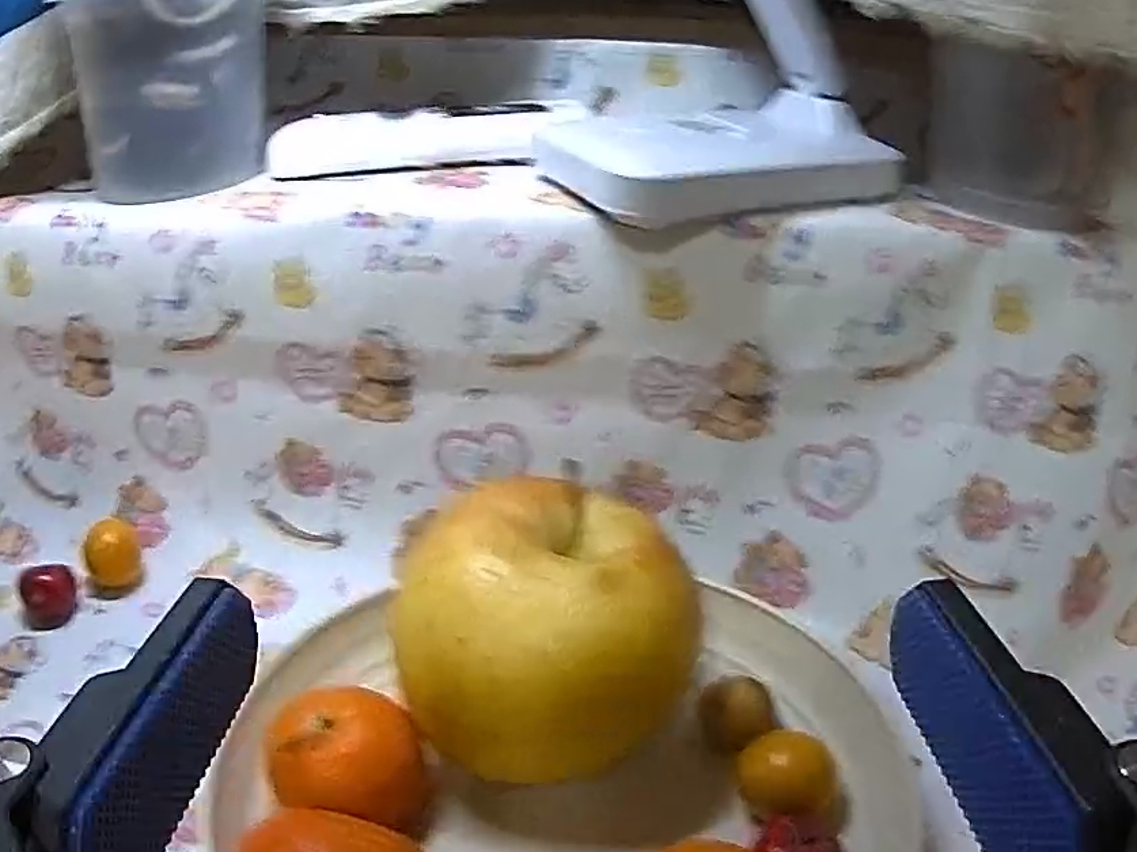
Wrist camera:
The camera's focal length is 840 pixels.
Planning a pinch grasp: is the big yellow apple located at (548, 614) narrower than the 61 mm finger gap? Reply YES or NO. NO
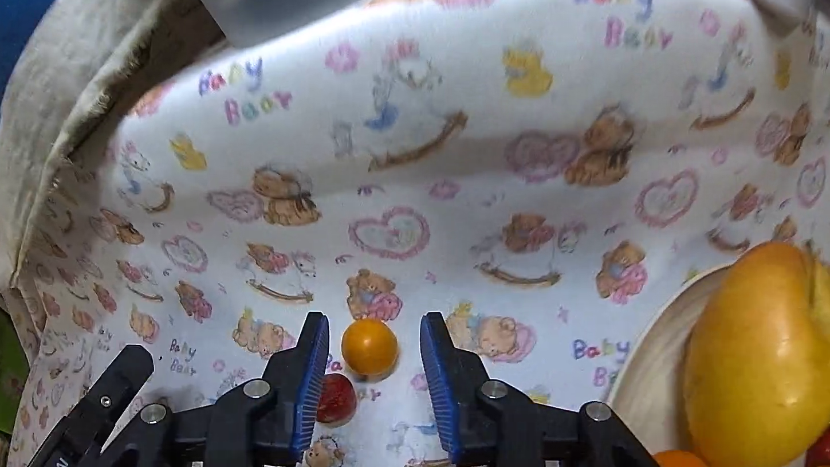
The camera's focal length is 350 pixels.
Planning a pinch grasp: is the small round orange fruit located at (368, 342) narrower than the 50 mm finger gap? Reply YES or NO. YES
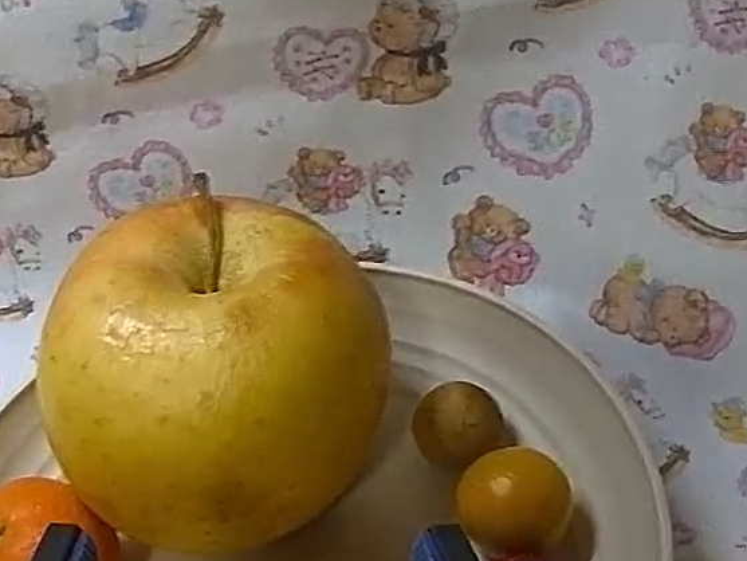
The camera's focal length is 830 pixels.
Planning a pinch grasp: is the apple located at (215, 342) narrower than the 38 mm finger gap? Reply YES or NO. NO
